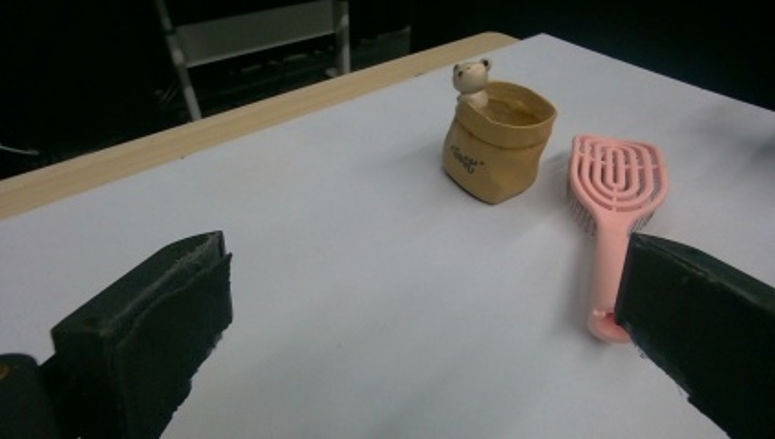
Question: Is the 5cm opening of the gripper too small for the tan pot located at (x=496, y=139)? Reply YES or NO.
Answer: YES

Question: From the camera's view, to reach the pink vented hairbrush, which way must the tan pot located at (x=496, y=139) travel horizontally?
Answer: right

